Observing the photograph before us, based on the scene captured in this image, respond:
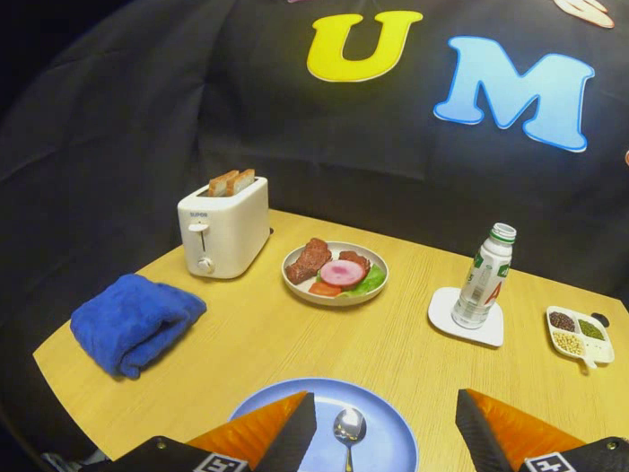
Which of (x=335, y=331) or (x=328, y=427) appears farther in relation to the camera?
(x=335, y=331)

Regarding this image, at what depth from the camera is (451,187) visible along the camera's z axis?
0.62 metres

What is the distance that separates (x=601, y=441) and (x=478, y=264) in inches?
15.44

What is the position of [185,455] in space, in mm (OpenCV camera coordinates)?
(-50, 75, 62)

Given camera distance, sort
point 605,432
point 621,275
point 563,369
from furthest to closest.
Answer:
1. point 621,275
2. point 563,369
3. point 605,432

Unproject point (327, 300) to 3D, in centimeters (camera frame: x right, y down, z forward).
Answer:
(1.9, 11.9, 46.8)

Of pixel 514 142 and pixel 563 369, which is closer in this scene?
pixel 563 369

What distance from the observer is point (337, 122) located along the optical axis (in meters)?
0.70

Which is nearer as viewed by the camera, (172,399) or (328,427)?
(328,427)

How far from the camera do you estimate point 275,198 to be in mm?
893

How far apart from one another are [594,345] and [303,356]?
532 mm

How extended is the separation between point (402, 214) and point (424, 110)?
0.997ft

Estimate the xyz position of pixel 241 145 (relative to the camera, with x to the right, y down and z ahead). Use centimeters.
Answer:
(-24.2, -32.7, 87.7)

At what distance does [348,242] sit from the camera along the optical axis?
28.46 inches

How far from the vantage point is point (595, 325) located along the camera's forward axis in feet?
1.21

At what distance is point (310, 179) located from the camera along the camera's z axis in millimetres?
804

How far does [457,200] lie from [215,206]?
0.52m

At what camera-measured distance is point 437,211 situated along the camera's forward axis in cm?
66.3

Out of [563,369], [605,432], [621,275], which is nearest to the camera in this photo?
[605,432]

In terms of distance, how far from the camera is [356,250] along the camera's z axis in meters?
0.65

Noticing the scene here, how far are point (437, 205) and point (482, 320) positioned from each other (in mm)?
349

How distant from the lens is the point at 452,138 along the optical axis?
0.57 metres

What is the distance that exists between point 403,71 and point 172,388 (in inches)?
31.44
